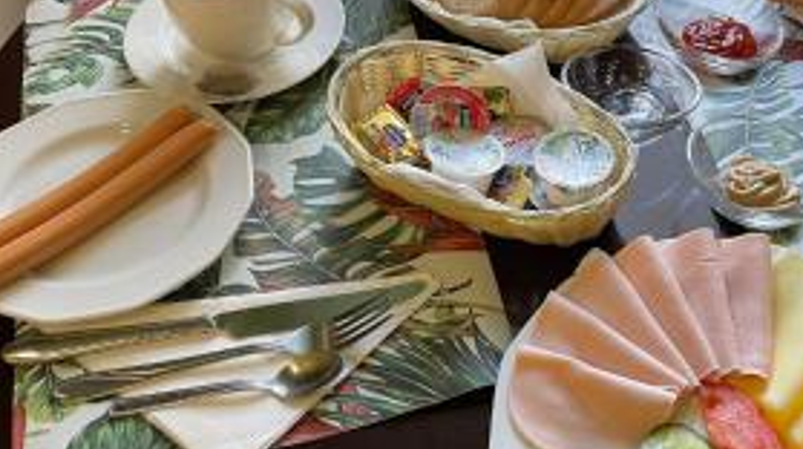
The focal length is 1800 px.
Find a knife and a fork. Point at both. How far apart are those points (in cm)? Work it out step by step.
Knife: pixel (194, 326), depth ≈ 94.7 cm
Fork: pixel (214, 358), depth ≈ 93.3 cm
Difference in the image plane ≈ 2.0 cm
Depth difference = 94.7 - 93.3 = 1.4 cm
Total distance = √(difference in the image plane² + depth difference²) = √(2.0² + 1.4²) = 2.4 cm
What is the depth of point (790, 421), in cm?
89.7
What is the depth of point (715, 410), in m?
0.90
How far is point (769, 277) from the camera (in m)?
0.94
